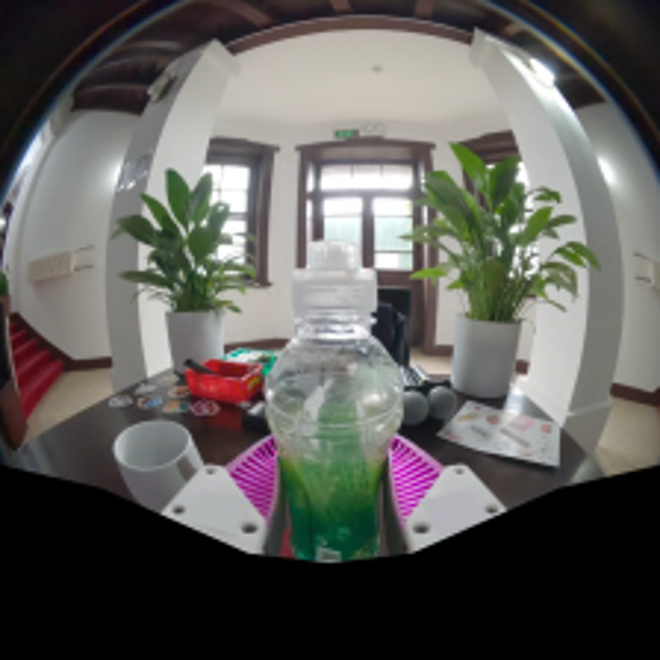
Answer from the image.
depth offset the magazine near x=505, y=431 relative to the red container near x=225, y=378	-11cm.
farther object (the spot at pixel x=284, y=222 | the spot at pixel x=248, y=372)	The spot at pixel x=284, y=222.
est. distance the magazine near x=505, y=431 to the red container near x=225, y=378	49cm.
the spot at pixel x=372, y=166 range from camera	320cm.
